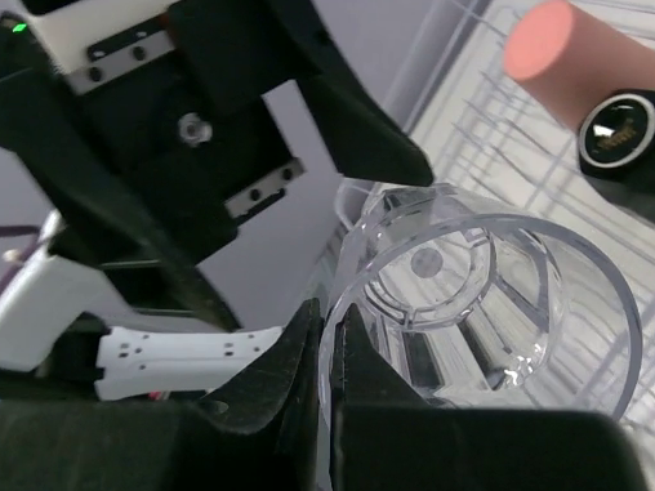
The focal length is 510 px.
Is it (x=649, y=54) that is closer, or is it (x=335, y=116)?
(x=335, y=116)

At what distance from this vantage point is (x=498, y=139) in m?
0.581

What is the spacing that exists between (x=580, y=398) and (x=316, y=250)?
71.9cm

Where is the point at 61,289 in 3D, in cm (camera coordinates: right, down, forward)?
(-19.7, 3.2, 38.1)

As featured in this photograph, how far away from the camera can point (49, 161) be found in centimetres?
18.2

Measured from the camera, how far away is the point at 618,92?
1.003 ft

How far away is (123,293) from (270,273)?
0.667 metres

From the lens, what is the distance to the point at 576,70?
338 mm

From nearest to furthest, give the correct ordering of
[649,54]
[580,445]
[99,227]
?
1. [580,445]
2. [99,227]
3. [649,54]

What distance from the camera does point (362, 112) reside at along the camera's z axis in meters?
0.202

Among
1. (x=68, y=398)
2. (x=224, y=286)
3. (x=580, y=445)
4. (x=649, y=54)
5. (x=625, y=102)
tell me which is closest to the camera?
(x=580, y=445)

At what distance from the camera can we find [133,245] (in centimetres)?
20.7

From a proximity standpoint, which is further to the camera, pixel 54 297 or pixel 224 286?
pixel 224 286

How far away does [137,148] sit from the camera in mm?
226

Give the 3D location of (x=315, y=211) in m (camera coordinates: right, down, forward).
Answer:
(-0.019, -0.055, 0.829)

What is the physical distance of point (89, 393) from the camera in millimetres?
490

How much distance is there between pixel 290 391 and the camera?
3.17 inches

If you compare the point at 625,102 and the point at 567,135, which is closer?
the point at 625,102

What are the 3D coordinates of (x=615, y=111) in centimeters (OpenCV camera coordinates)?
(17.8, -8.3, 30.3)

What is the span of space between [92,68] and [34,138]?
4.3 centimetres

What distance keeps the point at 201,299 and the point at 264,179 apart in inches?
3.90

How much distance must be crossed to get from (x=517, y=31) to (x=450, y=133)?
0.290m

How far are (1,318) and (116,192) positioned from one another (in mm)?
301
